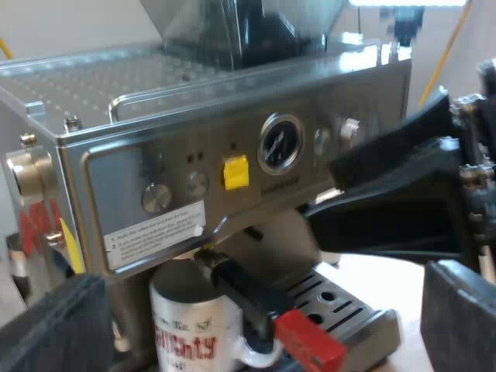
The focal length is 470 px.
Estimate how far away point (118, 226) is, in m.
0.281
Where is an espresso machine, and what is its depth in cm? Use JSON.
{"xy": [184, 143], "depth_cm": 29.1}
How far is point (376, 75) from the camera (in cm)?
38.5
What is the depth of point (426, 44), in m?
1.405
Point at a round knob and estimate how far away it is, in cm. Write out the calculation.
Pixel: (157, 197)
Endpoints: (154, 213), (159, 184)
Size in the image = sqrt((159 - 154)^2 + (213 - 184)^2) = 29 px
Physical size: about 1.9 cm
Distance = focal length * physical size / size in the image = 470 * 1.9 / 29 = 30.8 cm
